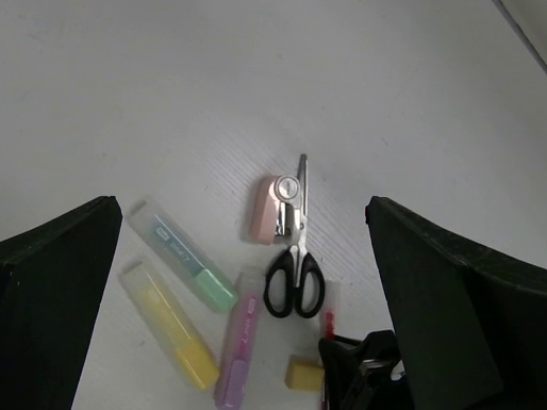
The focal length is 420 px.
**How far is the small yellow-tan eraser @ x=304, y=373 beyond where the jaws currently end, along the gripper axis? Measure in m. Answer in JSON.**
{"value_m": 0.007}

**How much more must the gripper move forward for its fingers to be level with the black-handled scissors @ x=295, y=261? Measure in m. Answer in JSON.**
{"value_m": 0.095}

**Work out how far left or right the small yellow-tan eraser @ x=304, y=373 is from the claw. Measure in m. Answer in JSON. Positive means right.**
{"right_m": 0.048}

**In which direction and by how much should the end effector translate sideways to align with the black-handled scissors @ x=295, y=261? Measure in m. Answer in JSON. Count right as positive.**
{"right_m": 0.041}

